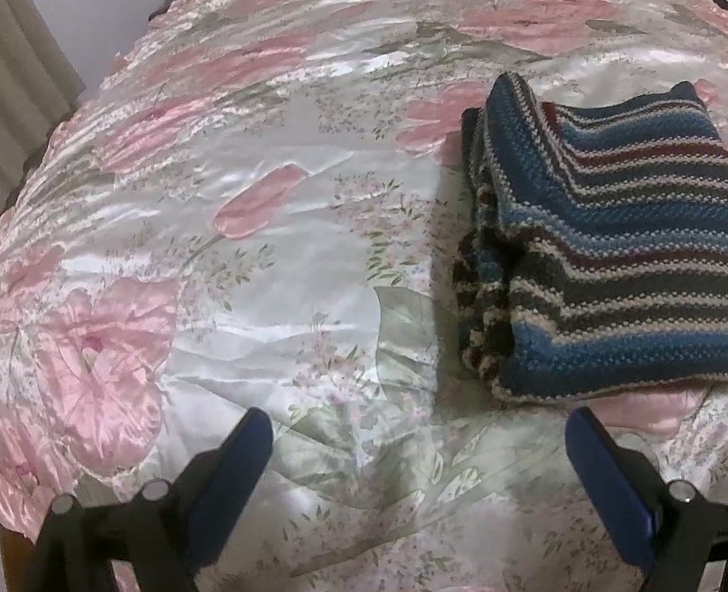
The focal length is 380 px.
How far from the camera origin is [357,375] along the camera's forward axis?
24.1 centimetres

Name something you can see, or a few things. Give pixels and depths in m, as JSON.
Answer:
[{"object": "small striped knit garment", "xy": [621, 239], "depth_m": 0.202}]

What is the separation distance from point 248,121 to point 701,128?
0.482 m

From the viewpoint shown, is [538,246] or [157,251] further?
[157,251]

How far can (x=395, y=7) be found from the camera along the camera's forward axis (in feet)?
1.803

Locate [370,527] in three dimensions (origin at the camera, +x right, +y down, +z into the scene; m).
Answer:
(-0.001, 0.140, 0.201)

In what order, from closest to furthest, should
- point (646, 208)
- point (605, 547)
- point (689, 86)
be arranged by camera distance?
1. point (605, 547)
2. point (646, 208)
3. point (689, 86)

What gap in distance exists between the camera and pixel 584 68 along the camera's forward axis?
38.0 cm

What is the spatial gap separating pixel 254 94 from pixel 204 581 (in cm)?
54.2

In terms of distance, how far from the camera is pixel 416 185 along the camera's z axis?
1.073 feet

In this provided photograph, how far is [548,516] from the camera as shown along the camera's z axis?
0.178m

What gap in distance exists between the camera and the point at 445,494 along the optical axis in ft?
0.659

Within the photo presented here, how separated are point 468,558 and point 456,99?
17.50 inches

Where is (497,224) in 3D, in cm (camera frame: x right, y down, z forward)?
(7.9, -4.4, 21.5)

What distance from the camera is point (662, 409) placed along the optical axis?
0.188 metres

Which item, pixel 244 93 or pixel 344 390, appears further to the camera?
pixel 244 93

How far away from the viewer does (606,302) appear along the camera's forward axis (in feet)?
0.616

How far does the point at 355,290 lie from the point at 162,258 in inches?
7.68
